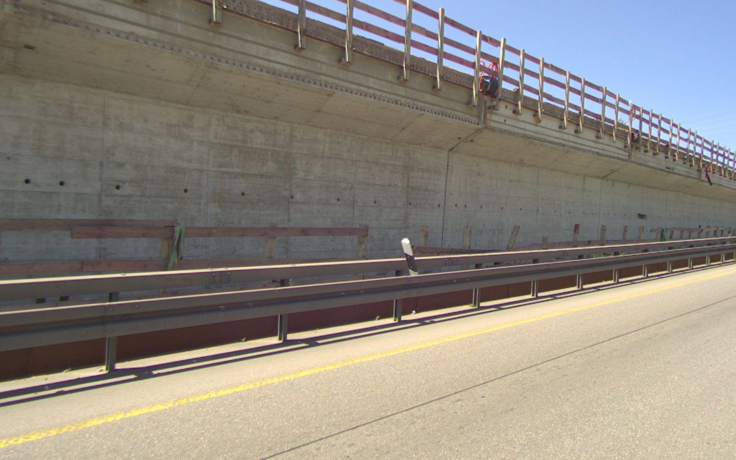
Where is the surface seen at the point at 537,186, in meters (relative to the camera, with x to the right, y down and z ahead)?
(5.73, -1.43, 16.58)

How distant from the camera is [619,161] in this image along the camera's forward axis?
743 inches

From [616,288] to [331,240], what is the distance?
6.59m

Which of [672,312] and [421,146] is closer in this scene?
[672,312]

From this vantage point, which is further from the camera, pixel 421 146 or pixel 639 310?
pixel 421 146

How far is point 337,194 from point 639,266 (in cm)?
1017

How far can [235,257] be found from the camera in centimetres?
932

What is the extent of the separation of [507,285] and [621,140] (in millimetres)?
11094

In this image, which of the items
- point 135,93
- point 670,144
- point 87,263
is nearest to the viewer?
point 87,263

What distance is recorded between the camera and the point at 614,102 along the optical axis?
57.5 feet

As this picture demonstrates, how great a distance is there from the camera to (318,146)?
34.3ft

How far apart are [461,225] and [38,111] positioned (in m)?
10.2

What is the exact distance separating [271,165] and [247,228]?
1.29 m

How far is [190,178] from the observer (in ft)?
28.4

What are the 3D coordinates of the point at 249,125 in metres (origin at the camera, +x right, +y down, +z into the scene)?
(-2.29, -1.94, 9.34)

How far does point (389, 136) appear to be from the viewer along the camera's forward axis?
1169 centimetres

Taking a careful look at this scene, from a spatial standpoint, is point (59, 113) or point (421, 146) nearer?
point (59, 113)

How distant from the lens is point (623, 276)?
1455 centimetres

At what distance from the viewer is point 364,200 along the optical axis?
37.2ft

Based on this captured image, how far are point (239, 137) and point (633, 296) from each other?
832 centimetres

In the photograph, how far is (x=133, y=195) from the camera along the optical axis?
26.4ft

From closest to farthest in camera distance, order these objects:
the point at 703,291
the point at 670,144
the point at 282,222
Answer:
the point at 282,222, the point at 703,291, the point at 670,144

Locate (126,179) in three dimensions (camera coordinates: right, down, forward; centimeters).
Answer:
(-394, -79, 793)
